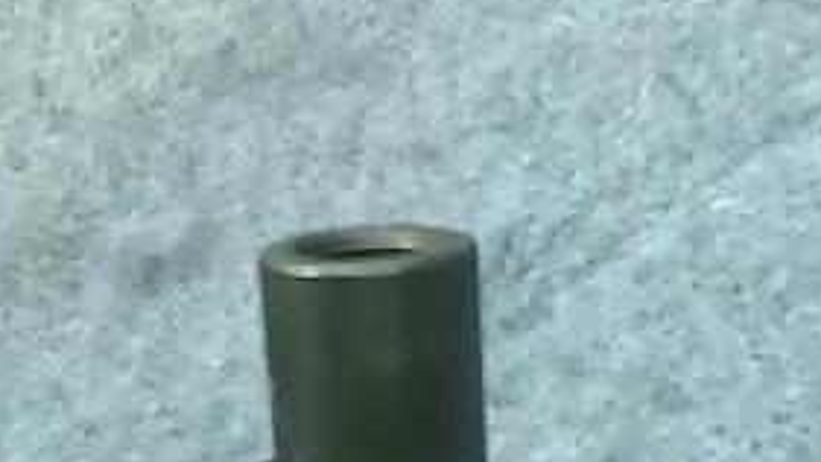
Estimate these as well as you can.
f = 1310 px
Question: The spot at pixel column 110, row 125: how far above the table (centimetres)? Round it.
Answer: 0

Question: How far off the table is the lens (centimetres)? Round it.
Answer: 17

